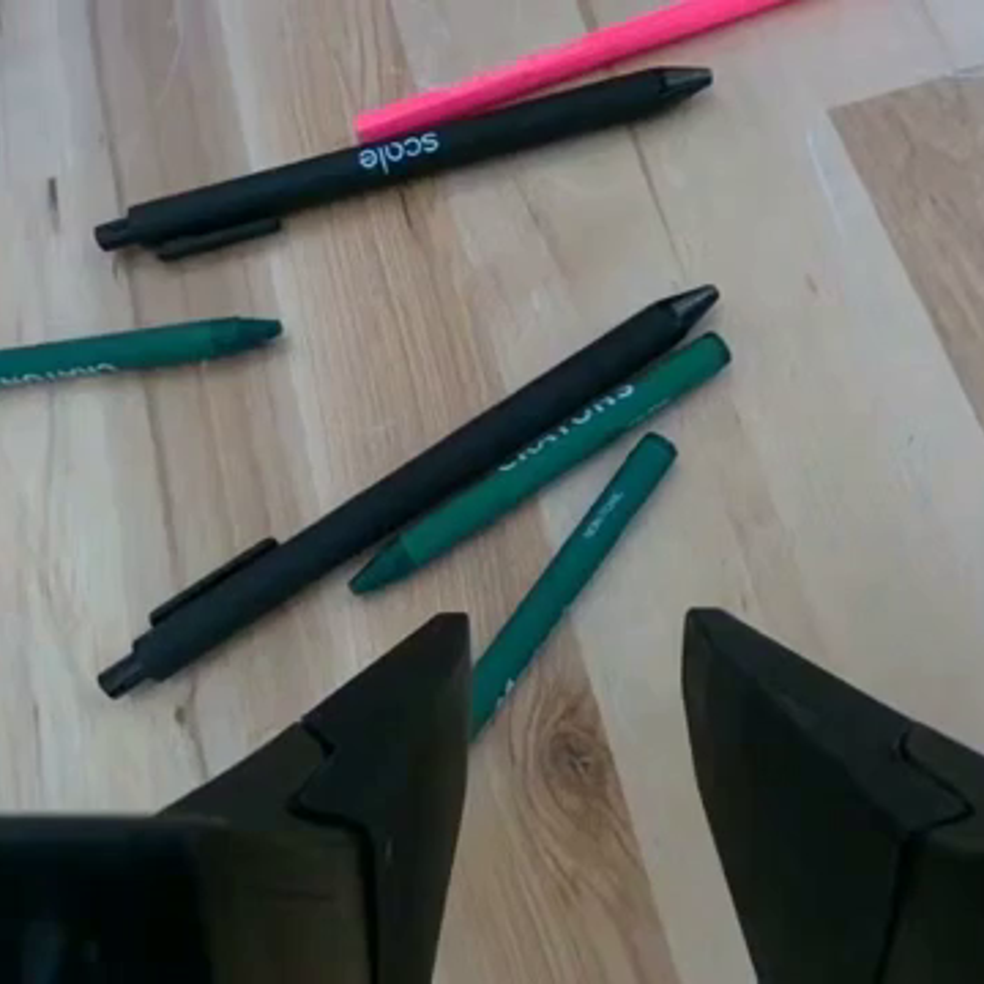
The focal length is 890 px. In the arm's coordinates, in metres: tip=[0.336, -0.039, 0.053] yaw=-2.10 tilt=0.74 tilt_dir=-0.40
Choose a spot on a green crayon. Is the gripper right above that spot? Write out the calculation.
Green crayon: at (564, 580)
Where the gripper would land: (597, 722)
Error right in the picture ≈ -0.005 m
Error up in the picture ≈ 0.026 m
Picture right, in the arm's axes = (cos(yaw), sin(yaw)) = (cos(-2.10), sin(-2.10)) = (-0.505, -0.863)
Picture up, in the arm's axes = (-sin(yaw), cos(yaw)) = (0.863, -0.505)
Move = error right · picture right + error up · picture up = -0.005 · (-0.505, -0.863) + 0.026 · (0.863, -0.505) = (0.025, -0.009) m
New position = tip + move = (0.336, -0.039) + (0.025, -0.009) = (0.361, -0.048) m
Length of the move = √(0.025² + (-0.009)²) = 0.027 m
Lined up (within 0.02 m)? 0.027 ≥ 0.02, so no
